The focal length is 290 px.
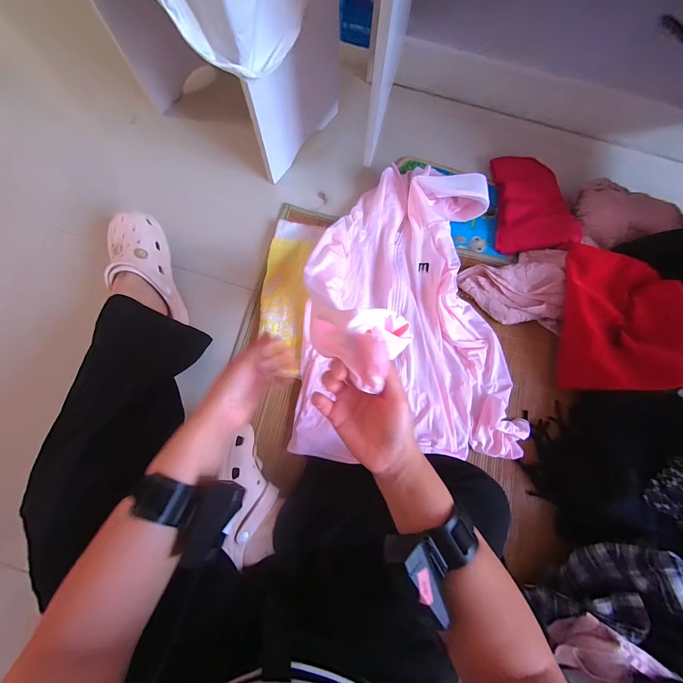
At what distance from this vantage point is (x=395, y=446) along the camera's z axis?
27.7 cm

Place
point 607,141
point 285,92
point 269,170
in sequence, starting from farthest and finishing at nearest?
point 607,141 > point 269,170 > point 285,92

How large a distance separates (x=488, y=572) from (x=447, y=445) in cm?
28.7

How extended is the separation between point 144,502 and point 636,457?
0.683 m

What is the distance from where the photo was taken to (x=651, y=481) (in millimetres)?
450

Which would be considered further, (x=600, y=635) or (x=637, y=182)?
(x=637, y=182)

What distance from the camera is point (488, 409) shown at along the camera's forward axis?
55.1 cm

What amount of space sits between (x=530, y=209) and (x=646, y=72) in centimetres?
58.8

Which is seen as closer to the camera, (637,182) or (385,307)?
(385,307)

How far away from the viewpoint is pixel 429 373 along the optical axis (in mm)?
560

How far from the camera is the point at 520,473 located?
21.31 inches

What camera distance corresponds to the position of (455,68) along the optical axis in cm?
111.3

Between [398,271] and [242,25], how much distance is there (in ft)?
1.407

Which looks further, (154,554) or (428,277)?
(428,277)

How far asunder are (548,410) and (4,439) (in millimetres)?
1192

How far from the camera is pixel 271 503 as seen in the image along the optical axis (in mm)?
474

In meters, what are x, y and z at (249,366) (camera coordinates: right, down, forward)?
(-0.107, 0.029, 0.338)

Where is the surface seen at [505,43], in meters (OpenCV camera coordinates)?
(0.567, -1.028, 1.001)

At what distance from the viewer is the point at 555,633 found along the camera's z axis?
1.513ft

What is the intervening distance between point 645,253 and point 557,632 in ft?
2.220

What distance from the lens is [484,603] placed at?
0.245 m

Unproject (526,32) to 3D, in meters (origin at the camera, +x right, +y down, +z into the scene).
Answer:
(0.608, -1.015, 0.954)

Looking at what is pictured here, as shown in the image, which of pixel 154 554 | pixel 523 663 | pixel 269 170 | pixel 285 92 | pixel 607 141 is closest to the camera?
pixel 523 663
